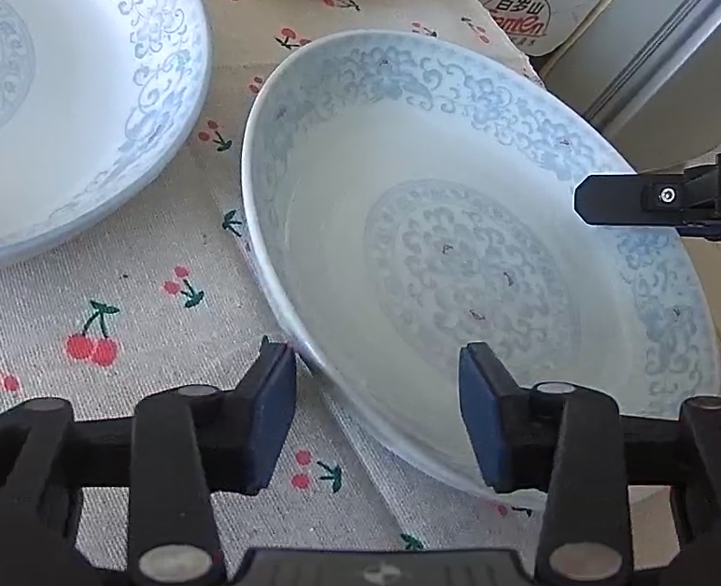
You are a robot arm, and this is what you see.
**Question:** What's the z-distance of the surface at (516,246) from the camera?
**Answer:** Roughly 23.0 cm from the viewpoint.

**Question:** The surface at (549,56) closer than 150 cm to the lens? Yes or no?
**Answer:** yes

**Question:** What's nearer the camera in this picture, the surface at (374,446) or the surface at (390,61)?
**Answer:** The surface at (374,446), by the look of it.

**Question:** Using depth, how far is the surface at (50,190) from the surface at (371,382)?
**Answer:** My estimate is 9.5 cm.

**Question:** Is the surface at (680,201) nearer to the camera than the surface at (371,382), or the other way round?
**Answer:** Closer: the surface at (371,382)

